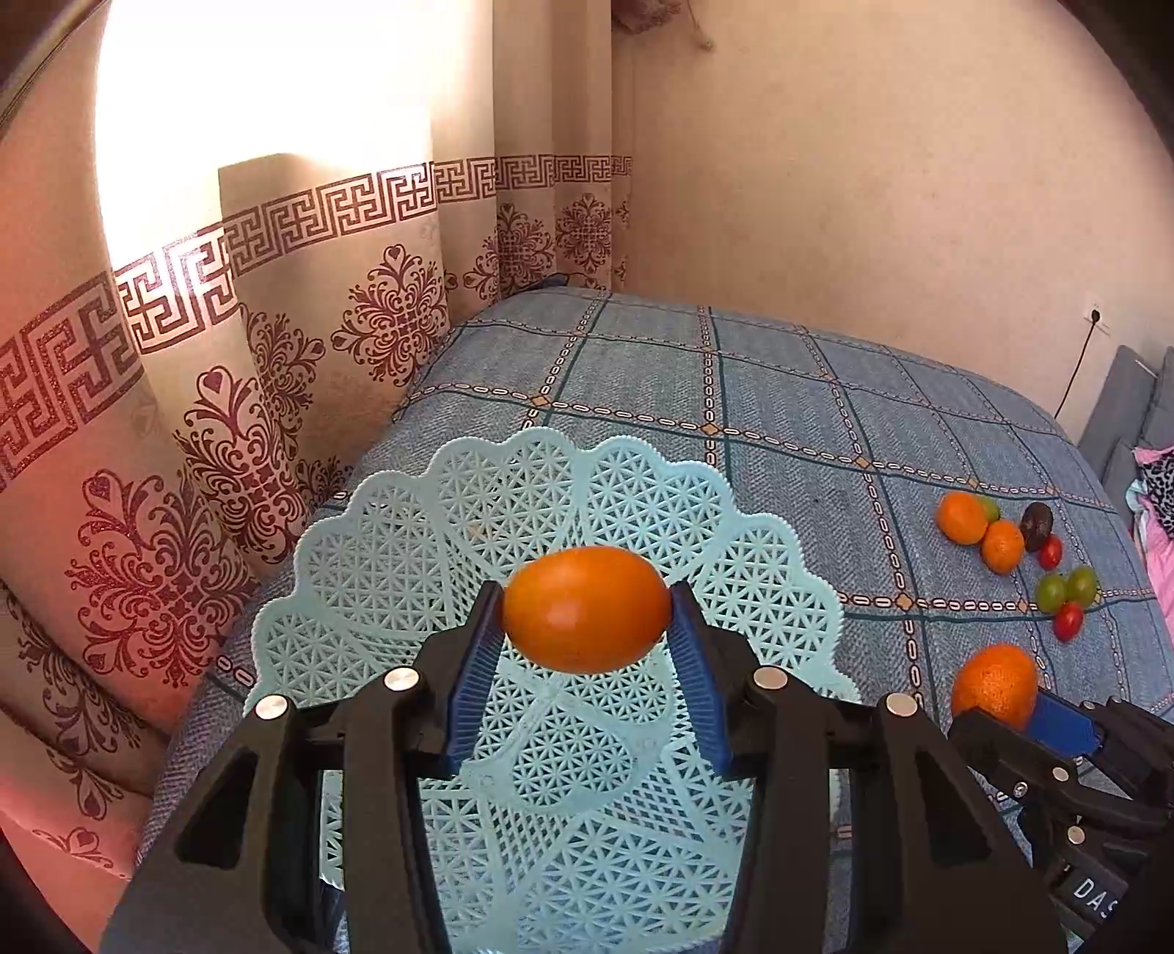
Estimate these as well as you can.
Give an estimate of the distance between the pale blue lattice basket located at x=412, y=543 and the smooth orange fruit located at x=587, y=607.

~4.9 in.

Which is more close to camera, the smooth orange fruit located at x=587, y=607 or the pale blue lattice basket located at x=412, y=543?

The smooth orange fruit.

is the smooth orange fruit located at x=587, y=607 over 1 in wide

Yes.

